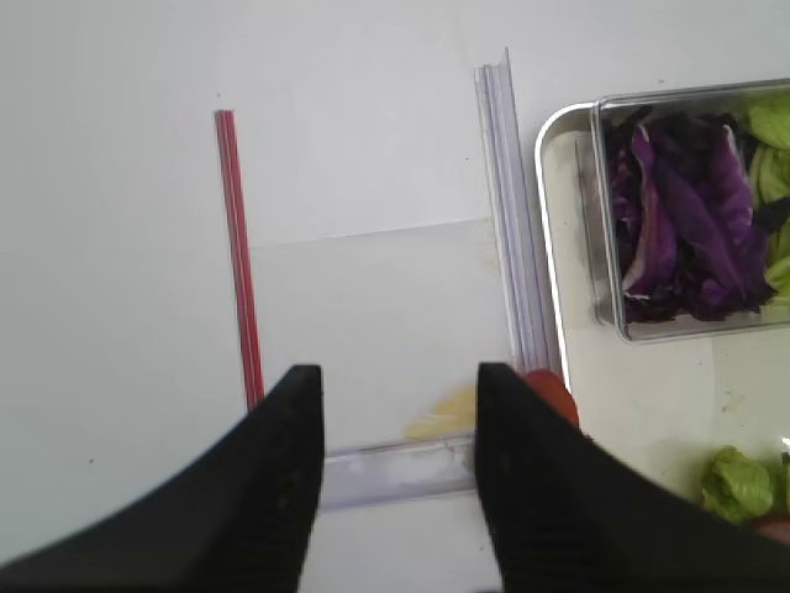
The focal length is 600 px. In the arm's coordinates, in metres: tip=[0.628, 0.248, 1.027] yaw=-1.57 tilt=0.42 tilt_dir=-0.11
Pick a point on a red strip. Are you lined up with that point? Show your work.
Red strip: at (226, 129)
Going straight down, the gripper lands at: (372, 330)
Gap right in the image ≈ -0.090 m
Gap up in the image ≈ 0.123 m
Image right, in the arm's axes = (cos(yaw), sin(yaw)) = (cos(-1.57), sin(-1.57)) = (0.001, -1.000)
Image up, in the arm's axes = (-sin(yaw), cos(yaw)) = (1.000, 0.001)
Move = gap right × image right + gap up × image up = -0.090 × (0.001, -1.000) + 0.123 × (1.000, 0.001) = (0.123, 0.090) m
Goal = tip + move = (0.628, 0.248) + (0.123, 0.090) = (0.751, 0.338) m
Distance to move = √(0.123² + 0.090²) = 0.152 m
Lined up (within 0.02 m)? 0.152 ≥ 0.02, so no
